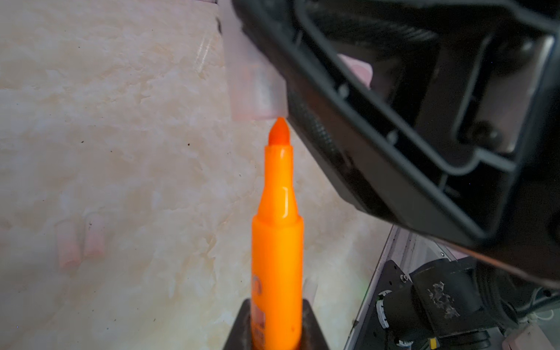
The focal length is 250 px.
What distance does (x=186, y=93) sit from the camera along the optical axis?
16.62 inches

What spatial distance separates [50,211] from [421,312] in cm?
43.2

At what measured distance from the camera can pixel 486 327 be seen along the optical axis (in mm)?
268

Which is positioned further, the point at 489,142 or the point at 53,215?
the point at 53,215

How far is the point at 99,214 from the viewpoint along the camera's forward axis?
254mm

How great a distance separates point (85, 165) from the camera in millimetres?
272

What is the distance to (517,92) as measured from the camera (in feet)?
0.20

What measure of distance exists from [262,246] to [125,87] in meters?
0.39

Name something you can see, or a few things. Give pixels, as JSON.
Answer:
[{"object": "smooth orange pen", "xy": [277, 242]}]

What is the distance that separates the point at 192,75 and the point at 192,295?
35.9 centimetres

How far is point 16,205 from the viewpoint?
221 mm

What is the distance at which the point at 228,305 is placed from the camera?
0.908 ft

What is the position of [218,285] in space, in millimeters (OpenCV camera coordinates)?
(-70, 117, 282)

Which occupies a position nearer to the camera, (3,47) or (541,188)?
(541,188)

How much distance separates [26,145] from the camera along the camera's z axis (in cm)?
25.1

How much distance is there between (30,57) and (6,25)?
0.191 feet

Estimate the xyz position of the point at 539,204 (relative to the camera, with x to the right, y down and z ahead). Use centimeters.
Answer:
(5.7, 0.6, 5.7)

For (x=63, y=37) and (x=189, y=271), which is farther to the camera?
(x=63, y=37)
